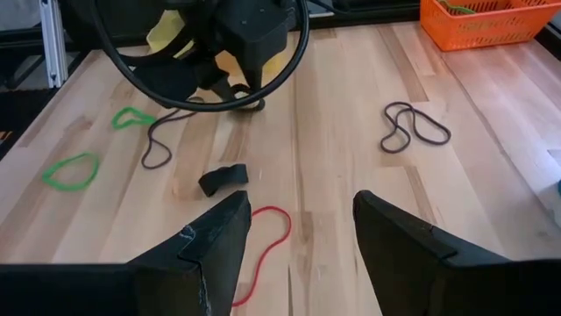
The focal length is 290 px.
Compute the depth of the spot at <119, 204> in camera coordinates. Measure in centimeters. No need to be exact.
29 centimeters
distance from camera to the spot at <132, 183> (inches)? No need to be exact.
12 inches
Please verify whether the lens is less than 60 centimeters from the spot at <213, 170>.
Yes
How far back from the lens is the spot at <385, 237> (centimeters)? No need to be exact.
8 centimeters
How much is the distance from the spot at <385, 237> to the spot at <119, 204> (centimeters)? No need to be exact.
29 centimeters
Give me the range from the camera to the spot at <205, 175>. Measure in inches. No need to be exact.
11 inches
